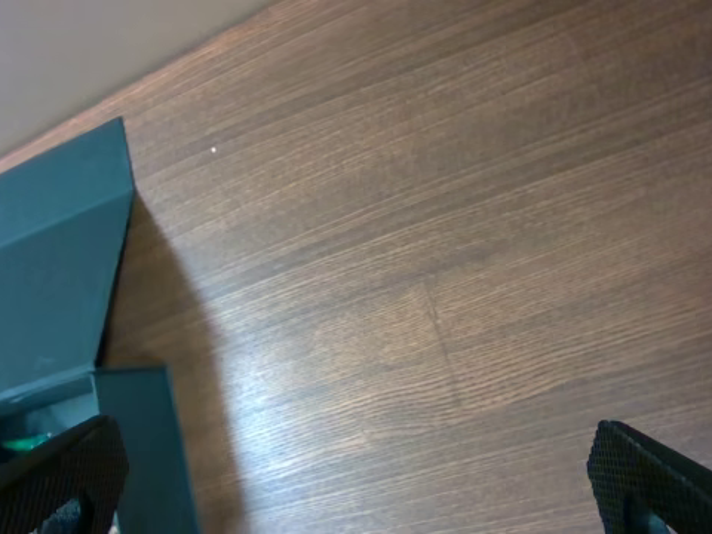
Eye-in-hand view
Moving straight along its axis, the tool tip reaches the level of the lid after 24.2 cm.
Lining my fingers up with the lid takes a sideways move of 27.2 cm to the left.
